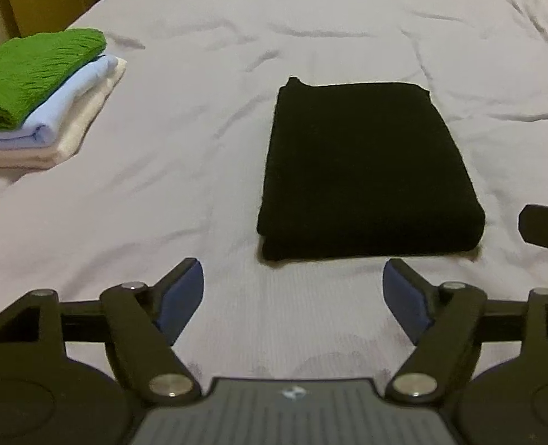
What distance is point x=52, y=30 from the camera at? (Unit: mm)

The camera is separated from point x=52, y=30 by 1634 millimetres.

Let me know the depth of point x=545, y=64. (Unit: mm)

The camera is separated from point x=545, y=64 by 594 millimetres.

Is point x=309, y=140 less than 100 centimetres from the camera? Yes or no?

Yes.

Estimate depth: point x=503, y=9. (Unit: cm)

In this image, the depth of point x=503, y=9 is roughly 75.2 centimetres.

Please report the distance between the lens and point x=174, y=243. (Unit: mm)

Point x=174, y=243 sits 390 millimetres from the camera.

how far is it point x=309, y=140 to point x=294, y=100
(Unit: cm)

Measured in 3D, the distance from point x=309, y=140 to point x=294, y=100 is 8.3 centimetres.

